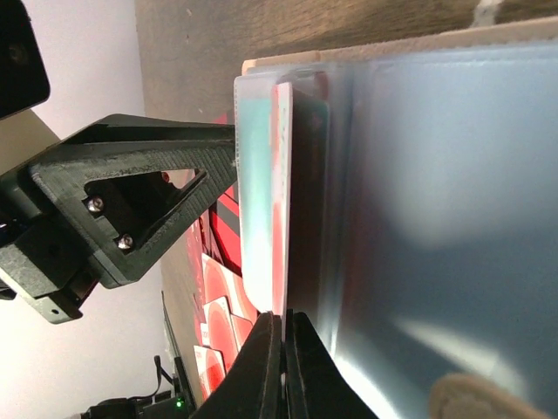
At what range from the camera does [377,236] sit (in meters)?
0.082

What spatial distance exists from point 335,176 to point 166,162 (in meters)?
0.078

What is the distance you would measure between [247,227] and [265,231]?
1.7 centimetres

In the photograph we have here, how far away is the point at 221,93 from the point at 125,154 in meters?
0.082

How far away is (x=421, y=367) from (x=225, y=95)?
6.47 inches

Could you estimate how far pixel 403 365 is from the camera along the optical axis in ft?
0.266

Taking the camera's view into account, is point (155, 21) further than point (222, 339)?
Yes

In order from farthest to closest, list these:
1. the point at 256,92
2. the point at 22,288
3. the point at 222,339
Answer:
1. the point at 222,339
2. the point at 22,288
3. the point at 256,92

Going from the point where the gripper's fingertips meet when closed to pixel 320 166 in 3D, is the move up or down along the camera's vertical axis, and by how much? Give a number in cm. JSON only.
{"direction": "up", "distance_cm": 4.6}

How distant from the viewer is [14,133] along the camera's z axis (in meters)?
0.155

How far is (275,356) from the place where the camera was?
2.78 inches

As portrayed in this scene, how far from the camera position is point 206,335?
0.838 feet

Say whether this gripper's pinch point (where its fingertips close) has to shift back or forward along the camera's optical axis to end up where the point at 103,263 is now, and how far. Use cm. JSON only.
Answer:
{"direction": "forward", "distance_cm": 5.9}

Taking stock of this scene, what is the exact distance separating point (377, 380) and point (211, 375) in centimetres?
18.8

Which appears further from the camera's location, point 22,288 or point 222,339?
point 222,339

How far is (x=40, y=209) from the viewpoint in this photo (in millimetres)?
133

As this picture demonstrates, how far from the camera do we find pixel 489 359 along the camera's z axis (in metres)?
0.063

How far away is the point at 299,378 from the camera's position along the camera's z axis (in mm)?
62

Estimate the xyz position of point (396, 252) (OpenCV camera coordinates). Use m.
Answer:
(0.027, 0.010, 0.077)

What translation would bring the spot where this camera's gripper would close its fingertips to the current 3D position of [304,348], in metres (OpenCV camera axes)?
(0.004, -0.005, -0.024)

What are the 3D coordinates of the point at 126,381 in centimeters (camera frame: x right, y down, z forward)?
(-35.6, 40.5, 79.6)

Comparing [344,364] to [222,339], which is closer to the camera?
[344,364]

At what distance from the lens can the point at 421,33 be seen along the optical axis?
0.232 ft

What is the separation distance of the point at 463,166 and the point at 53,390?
93.7cm

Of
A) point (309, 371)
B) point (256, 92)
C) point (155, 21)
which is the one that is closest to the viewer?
point (309, 371)

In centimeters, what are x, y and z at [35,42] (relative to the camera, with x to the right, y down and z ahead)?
(-10.8, -7.5, 15.1)

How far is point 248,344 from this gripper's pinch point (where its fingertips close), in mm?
25
